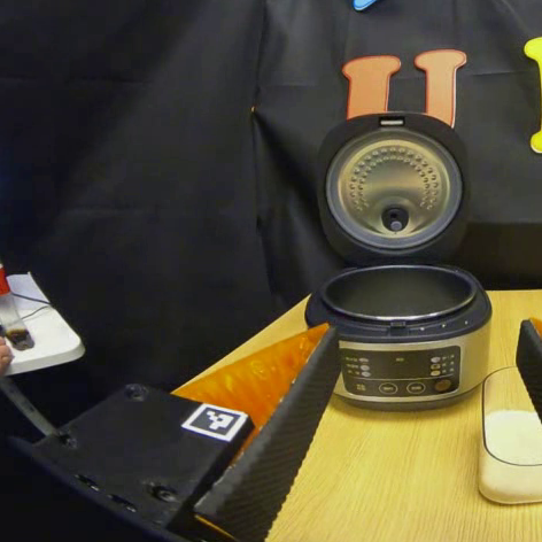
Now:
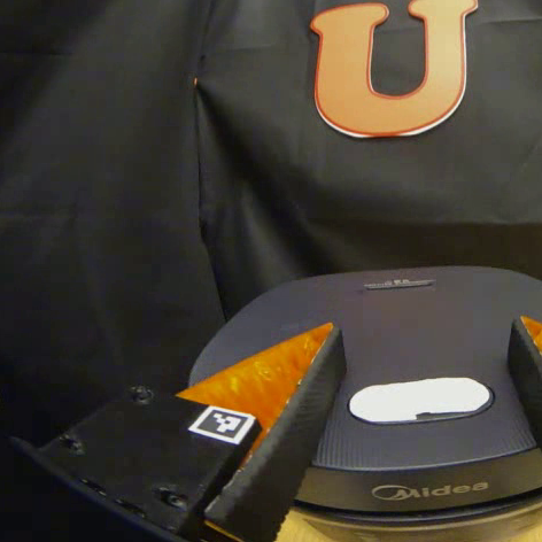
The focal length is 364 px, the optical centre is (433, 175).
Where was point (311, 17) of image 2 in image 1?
[342, 64]
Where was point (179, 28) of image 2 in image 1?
[235, 66]
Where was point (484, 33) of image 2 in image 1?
[469, 83]
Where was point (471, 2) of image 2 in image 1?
[461, 58]
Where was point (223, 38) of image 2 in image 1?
[272, 76]
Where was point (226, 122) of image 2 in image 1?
[277, 143]
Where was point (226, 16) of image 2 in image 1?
[273, 58]
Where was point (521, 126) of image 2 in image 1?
[492, 155]
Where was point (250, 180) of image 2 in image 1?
[296, 187]
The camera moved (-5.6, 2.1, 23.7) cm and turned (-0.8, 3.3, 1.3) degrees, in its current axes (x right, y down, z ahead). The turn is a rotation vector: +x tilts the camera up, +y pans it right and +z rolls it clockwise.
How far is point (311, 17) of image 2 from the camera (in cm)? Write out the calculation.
Same point in image 1: (342, 64)
Lens distortion: too large to triangulate
Depth ≈ 63.8 cm
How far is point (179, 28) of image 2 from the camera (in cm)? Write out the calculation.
Same point in image 1: (235, 66)
Lens distortion: too large to triangulate
Depth ≈ 58.5 cm
